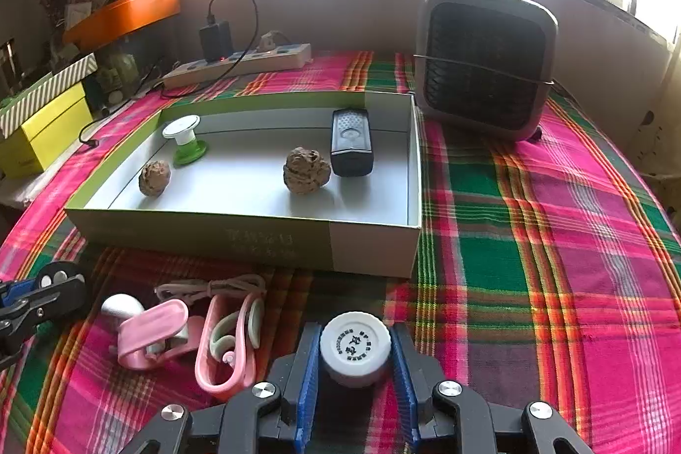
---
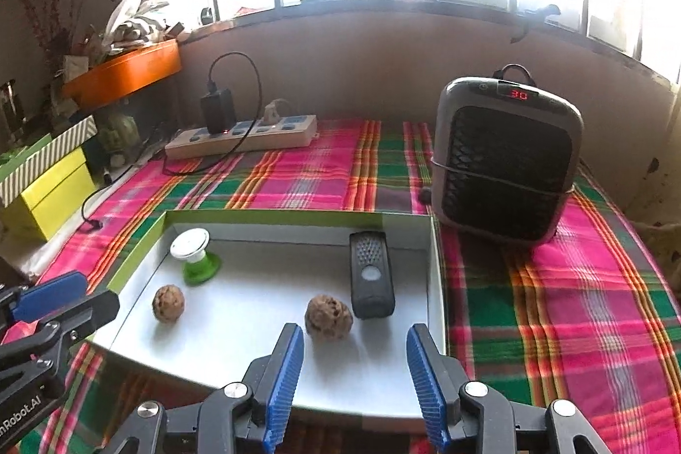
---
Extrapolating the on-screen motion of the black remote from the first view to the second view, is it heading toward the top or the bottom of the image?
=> the bottom
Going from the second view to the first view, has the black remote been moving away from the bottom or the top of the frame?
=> the bottom
